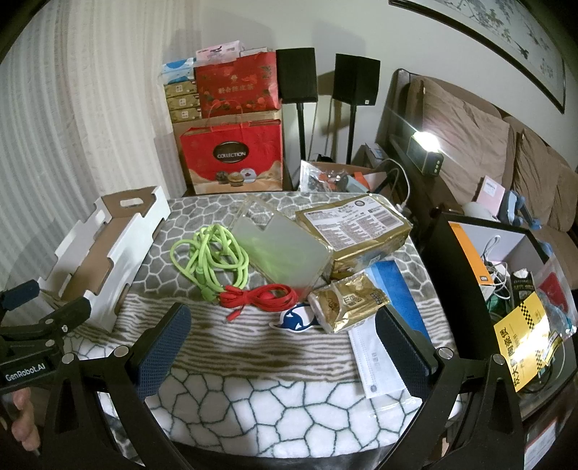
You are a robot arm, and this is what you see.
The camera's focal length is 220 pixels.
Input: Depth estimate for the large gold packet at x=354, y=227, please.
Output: About 10.8 in
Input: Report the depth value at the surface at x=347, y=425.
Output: About 5.5 in
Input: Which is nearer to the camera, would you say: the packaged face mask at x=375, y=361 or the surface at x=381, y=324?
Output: The surface at x=381, y=324
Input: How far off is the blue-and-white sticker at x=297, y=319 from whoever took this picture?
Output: About 9.1 in
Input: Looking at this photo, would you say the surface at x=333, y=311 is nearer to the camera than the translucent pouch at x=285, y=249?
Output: Yes
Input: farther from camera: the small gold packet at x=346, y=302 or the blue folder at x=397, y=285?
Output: The blue folder
